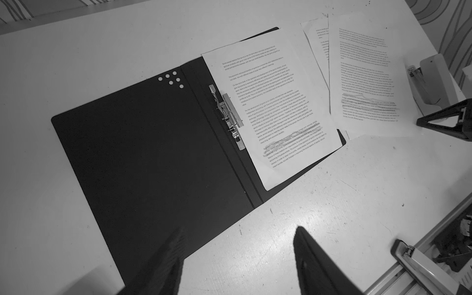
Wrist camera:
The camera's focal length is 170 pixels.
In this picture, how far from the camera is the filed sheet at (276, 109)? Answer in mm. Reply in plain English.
The camera sees the filed sheet at (276, 109) at a depth of 362 mm.
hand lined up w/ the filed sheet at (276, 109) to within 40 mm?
nope
